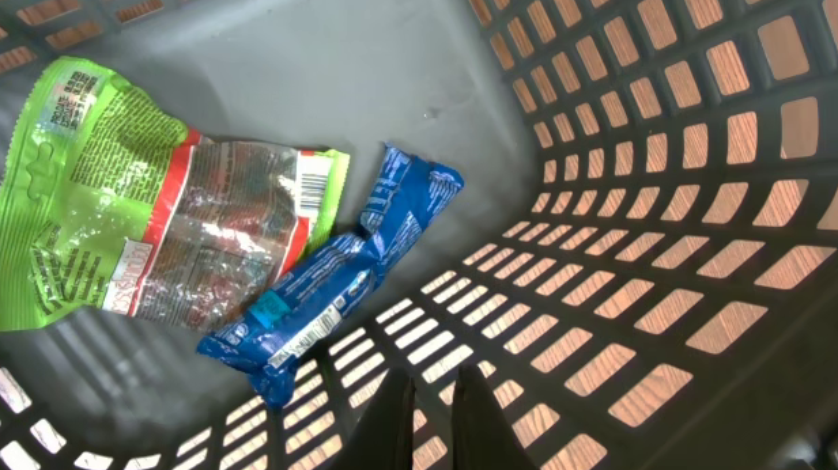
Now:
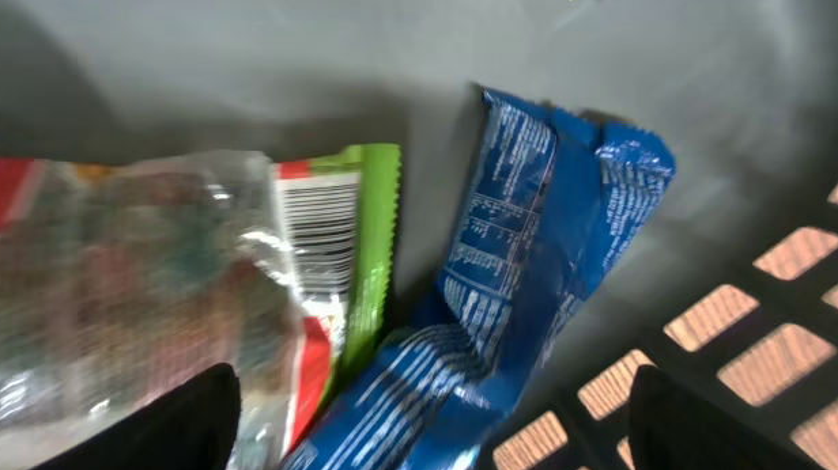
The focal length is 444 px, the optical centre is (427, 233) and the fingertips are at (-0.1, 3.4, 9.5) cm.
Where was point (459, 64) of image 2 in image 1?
[377, 134]
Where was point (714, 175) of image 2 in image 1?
[489, 201]
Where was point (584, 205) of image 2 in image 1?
[419, 184]
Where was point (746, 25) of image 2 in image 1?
[495, 140]
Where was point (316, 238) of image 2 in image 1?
[311, 181]
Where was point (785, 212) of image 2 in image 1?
[515, 216]
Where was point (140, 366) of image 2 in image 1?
[229, 215]
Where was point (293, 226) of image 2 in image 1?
[302, 174]
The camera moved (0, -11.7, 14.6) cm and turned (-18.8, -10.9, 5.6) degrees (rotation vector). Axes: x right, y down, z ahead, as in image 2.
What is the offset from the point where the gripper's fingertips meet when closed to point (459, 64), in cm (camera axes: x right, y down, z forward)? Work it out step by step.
In image 1: (377, 134)
Lens distortion: small
With the camera's turn undone = (377, 134) rotated by (18.8, 10.9, -5.6) degrees = (443, -35)
Parallax in y = -35 - 64 = -99 px
Pixels from centre = -35 - 233 = -268 px
Depth = (focal length * move down - pixels from centre * move ahead) / parallax = (444 * (-11.7) - (-268) * 14.6) / (-99) = (-5194.8 - (-3912.8)) / (-99) = -1282 / (-99) = 12.9 cm
Right of the camera = (x - centre x) * depth / focal length = (459 - 427) * 12.9 / 444 = 0.9 cm
Down from the camera = (y - centre y) * depth / focal length = (64 - 233) * 12.9 / 444 = -4.9 cm
From the fingertips = (right, down, depth) - fingertips = (0.9, -4.9, 12.9) - (-0.1, 3.4, 9.5) = (1.0, -8.3, 3.4) cm
Is that point where the fingertips would close? no
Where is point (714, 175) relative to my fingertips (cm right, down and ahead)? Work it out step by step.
In image 1: (489, 201)
Lens distortion: small
With the camera's turn undone = (489, 201) rotated by (18.8, 10.9, -5.6) degrees = (577, 28)
Parallax in y = 28 - 175 = -147 px
Pixels from centre = 28 - 233 = -205 px
Depth = (focal length * move down - pixels from centre * move ahead) / parallax = (444 * (-11.7) - (-205) * 14.6) / (-147) = (-5194.8 - (-2993)) / (-147) = -2201.8 / (-147) = 15.0 cm
Right of the camera = (x - centre x) * depth / focal length = (714 - 427) * 15.0 / 444 = 9.7 cm
Down from the camera = (y - centre y) * depth / focal length = (175 - 233) * 15.0 / 444 = -2.0 cm
From the fingertips = (right, down, depth) - fingertips = (9.7, -2.0, 15.0) - (-0.1, 3.4, 9.5) = (9.8, -5.4, 5.5) cm
Is that point where the fingertips would close? no
